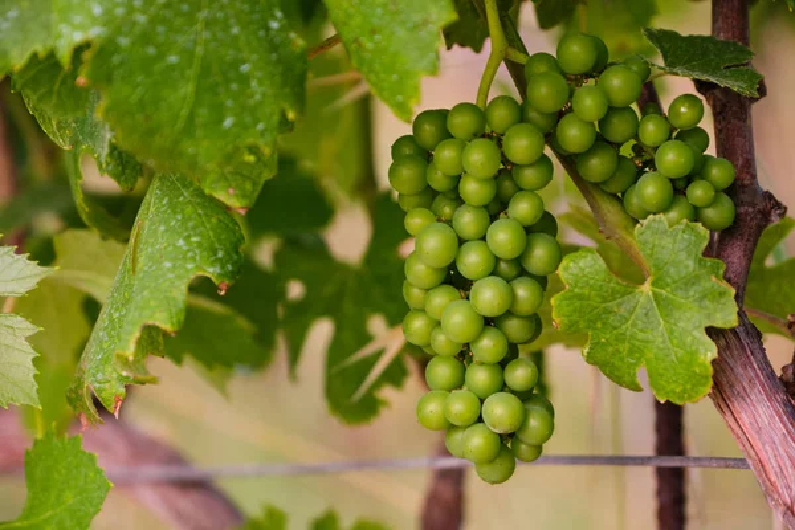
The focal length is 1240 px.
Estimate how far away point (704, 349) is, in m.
0.402
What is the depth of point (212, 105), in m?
0.391
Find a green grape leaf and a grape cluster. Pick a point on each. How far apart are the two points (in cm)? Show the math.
Green grape leaf: pixel (154, 286), depth ≈ 41.9 cm
Grape cluster: pixel (477, 277), depth ≈ 41.8 cm
Gap in the image plane ≈ 10.9 cm
Depth gap = 41.9 - 41.8 = 0.1 cm
Distance = √(gap in the image plane² + depth gap²) = √(10.9² + 0.1²) = 10.9 cm
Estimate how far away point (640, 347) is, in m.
0.419
